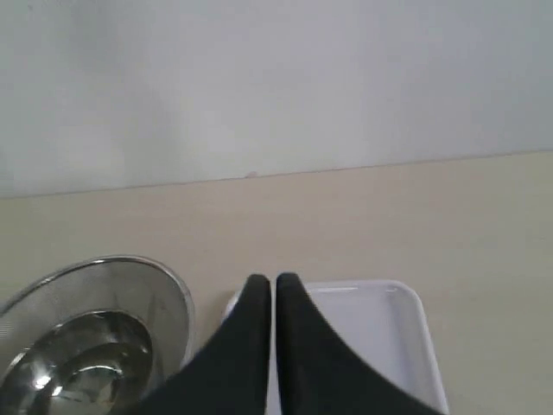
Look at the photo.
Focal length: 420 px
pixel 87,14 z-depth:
52.4 centimetres
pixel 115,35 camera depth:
53.8 centimetres
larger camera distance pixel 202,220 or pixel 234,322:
pixel 202,220
